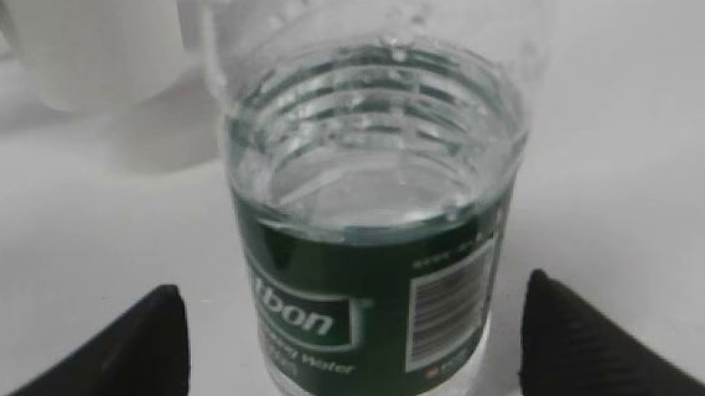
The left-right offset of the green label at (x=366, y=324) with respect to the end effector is 0.2 cm right.
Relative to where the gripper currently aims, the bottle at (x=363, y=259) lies 0.1 cm right and 1.7 cm up.
